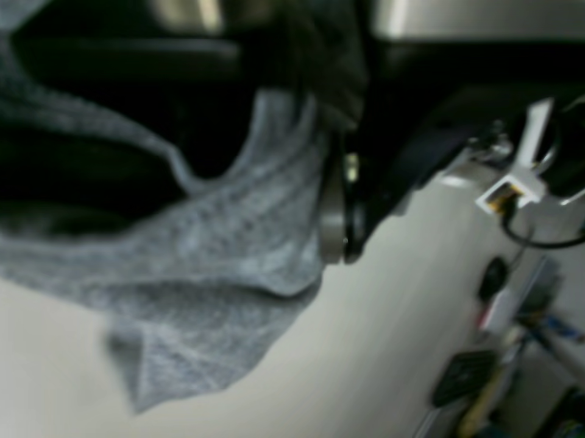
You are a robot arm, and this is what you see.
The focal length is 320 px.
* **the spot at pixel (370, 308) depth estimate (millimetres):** 385
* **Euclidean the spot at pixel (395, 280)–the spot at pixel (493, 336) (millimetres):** 636
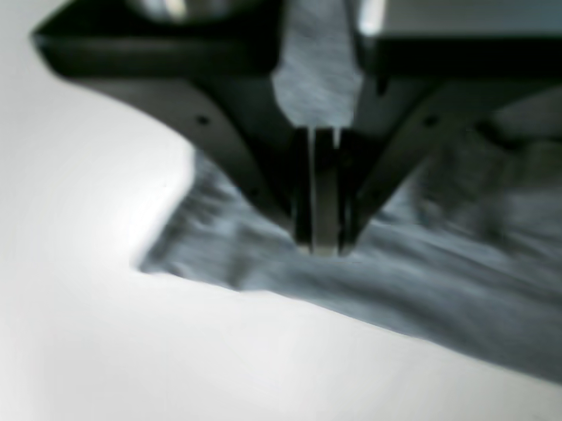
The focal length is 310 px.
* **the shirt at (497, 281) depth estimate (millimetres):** 190
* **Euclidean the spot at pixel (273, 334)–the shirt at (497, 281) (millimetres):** 162
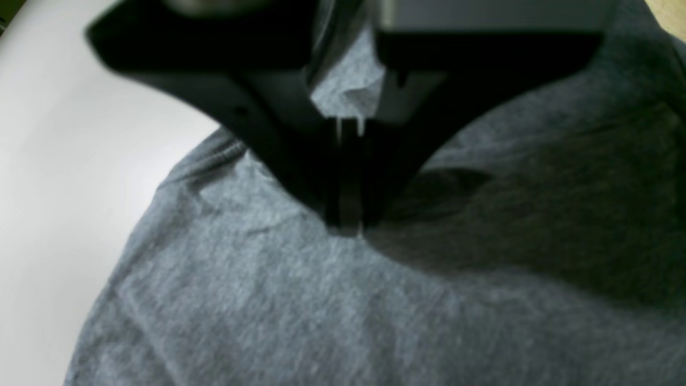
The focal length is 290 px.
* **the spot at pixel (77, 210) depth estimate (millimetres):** 252
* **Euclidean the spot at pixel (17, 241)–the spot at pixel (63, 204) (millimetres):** 71
